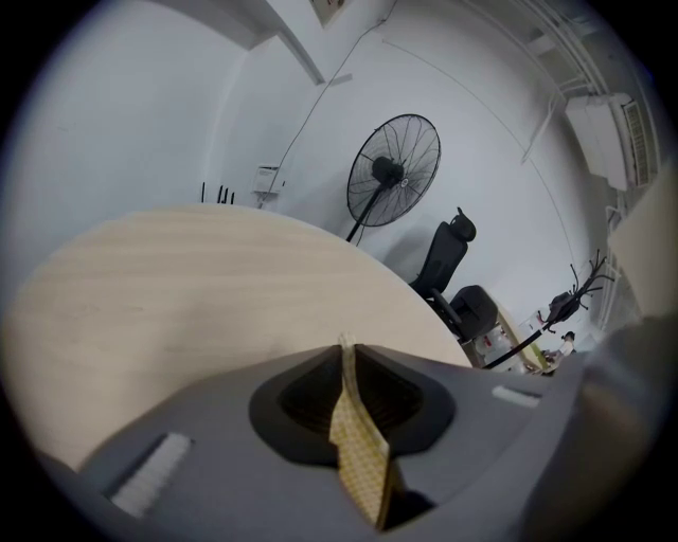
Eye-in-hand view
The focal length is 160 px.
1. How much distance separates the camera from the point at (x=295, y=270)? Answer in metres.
0.330 m
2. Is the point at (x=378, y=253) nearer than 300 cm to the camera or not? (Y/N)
Y
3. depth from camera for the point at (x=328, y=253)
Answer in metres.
0.438 m
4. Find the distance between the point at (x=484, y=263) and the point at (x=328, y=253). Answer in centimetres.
188.4 cm
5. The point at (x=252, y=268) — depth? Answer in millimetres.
279 mm
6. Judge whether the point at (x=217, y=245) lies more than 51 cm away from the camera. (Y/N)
N
